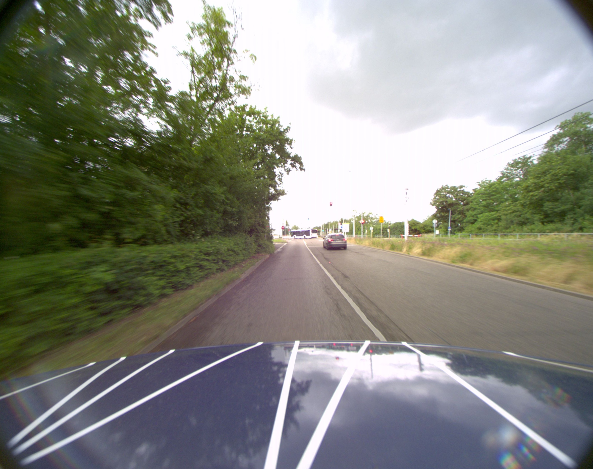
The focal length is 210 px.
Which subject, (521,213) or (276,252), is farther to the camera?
(521,213)

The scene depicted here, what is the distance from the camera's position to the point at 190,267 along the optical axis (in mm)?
5631

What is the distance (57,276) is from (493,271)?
35.4ft

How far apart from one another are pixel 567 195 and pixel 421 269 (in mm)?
32268

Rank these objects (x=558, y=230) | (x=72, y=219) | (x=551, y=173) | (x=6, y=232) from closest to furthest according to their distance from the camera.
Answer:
(x=6, y=232), (x=72, y=219), (x=558, y=230), (x=551, y=173)

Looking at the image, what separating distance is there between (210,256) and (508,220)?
41.2m

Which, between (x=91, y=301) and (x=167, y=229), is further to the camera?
(x=167, y=229)

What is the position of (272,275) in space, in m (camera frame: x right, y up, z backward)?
(-1.05, -1.58, -8.60)

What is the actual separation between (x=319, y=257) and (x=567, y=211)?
103 ft

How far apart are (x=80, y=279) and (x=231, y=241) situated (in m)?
7.16

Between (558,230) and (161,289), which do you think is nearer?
(161,289)

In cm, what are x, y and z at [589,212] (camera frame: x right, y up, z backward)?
(3219, 267, -2295)

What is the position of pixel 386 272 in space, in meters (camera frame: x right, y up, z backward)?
(3.57, -1.42, -8.38)

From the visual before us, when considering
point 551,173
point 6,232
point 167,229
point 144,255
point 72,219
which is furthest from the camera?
point 551,173

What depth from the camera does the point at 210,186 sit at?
7312mm

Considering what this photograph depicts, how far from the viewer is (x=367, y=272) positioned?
8.55 meters

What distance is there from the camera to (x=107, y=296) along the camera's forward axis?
3.25m

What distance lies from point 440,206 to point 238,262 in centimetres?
4347

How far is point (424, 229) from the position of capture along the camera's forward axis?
6180cm

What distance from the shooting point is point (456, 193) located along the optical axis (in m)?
39.2

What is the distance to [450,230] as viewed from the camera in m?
39.5

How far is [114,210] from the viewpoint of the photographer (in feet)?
14.0

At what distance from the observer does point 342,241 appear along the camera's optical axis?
1802 centimetres
